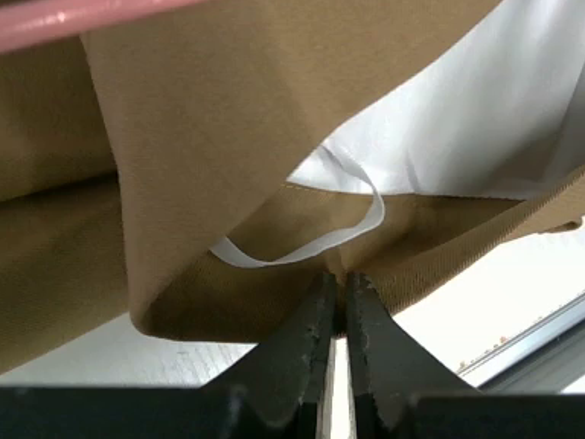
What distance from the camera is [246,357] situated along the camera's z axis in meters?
0.10

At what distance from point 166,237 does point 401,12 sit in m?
0.06

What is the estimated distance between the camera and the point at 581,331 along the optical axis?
0.23 meters

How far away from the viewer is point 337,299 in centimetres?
13.8

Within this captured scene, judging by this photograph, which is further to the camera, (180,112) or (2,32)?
(180,112)

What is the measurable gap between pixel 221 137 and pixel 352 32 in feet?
0.09

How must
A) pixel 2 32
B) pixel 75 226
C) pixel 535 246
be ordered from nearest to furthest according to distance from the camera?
pixel 2 32 < pixel 75 226 < pixel 535 246

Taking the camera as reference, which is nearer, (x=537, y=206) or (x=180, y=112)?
(x=180, y=112)

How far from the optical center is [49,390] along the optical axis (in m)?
0.04

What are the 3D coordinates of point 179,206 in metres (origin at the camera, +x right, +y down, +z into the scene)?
(-0.019, -0.002, 0.103)

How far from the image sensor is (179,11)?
0.09 m

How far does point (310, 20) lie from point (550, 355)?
0.18 m

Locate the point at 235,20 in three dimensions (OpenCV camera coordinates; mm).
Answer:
(-8, -30, 91)

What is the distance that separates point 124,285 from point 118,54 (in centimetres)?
6.8

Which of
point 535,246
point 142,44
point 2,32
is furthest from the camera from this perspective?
point 535,246

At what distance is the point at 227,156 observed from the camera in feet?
0.32

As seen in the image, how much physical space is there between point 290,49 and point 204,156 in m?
0.02

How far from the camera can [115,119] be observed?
102mm

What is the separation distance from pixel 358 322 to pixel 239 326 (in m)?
0.04

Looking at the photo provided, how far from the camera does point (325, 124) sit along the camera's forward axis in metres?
0.10

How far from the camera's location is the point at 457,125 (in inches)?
6.35

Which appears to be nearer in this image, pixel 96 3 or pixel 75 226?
pixel 96 3

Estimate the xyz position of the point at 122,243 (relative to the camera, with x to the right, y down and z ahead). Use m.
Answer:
(-0.040, 0.006, 0.146)
